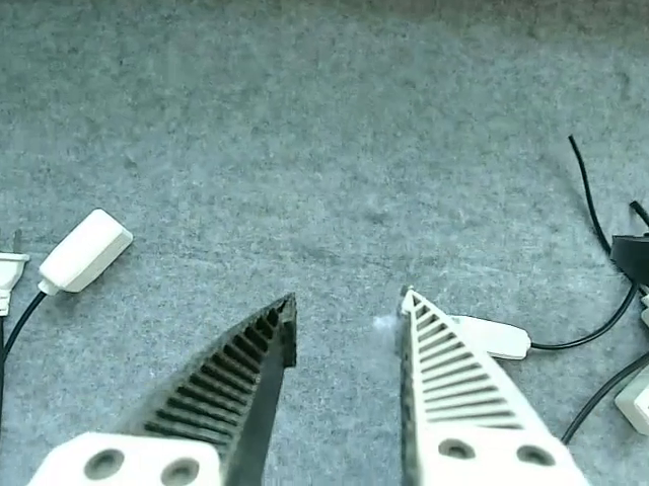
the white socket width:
2.8 centimeters
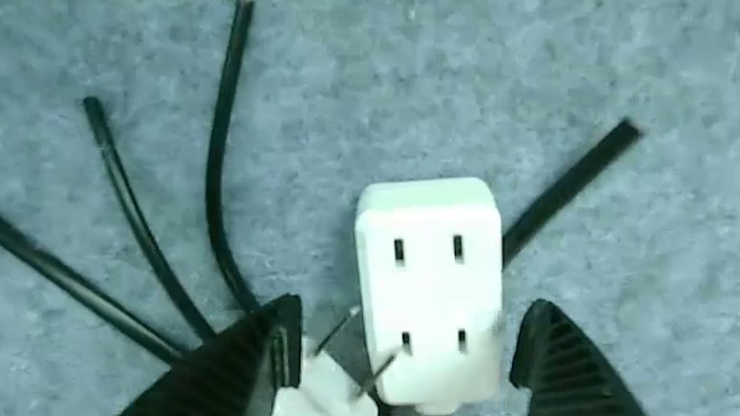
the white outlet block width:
3.2 centimeters
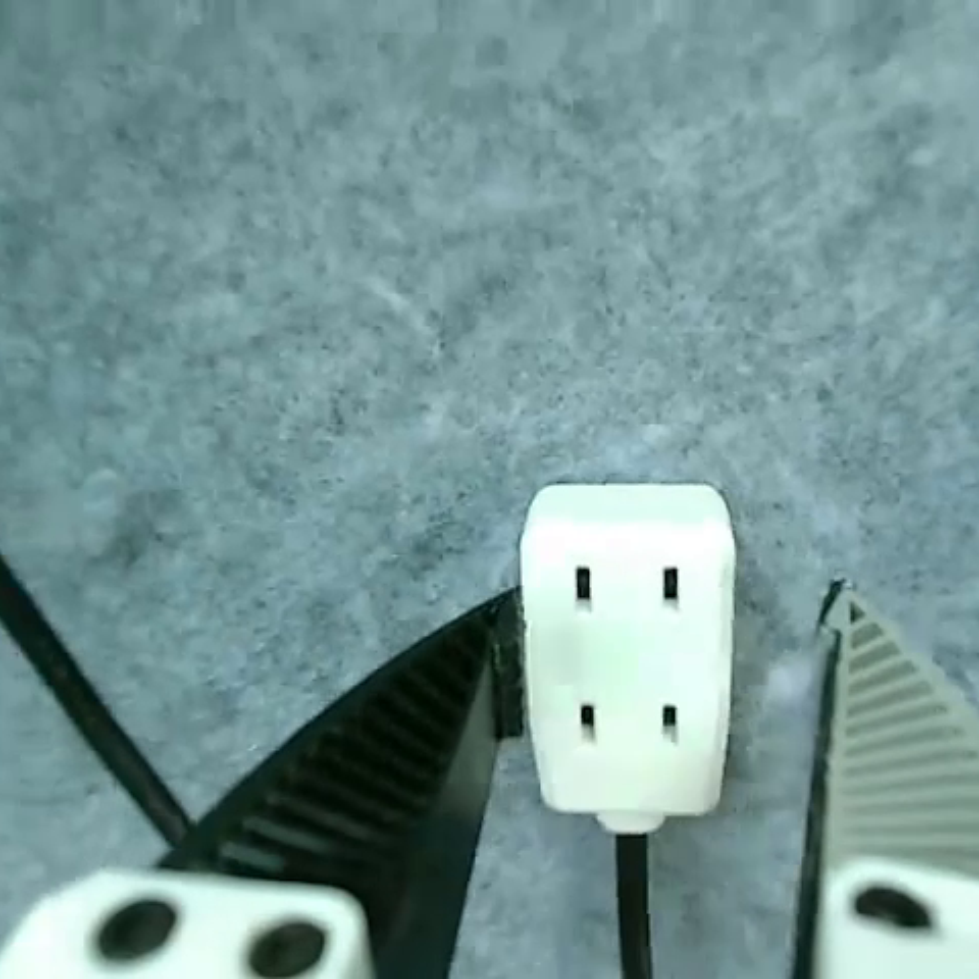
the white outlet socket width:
2.9 centimeters
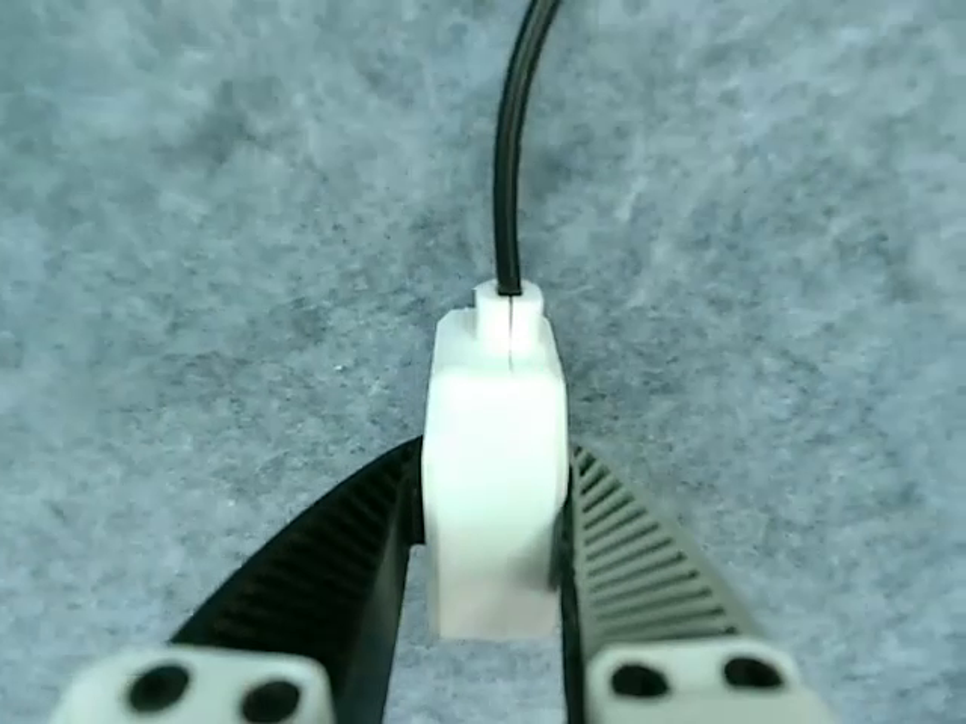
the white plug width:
2.2 centimeters
